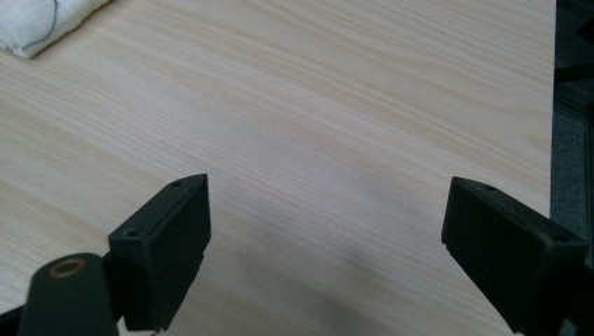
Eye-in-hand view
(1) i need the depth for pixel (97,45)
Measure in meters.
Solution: 0.149 meters.
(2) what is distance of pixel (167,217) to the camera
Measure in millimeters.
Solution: 69 millimeters.
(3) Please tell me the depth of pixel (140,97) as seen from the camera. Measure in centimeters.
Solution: 14.2 centimeters.
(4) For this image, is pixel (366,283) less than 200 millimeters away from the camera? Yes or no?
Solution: Yes.
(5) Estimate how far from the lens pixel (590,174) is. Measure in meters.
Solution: 0.990 meters.
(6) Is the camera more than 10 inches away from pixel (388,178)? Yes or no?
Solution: No.
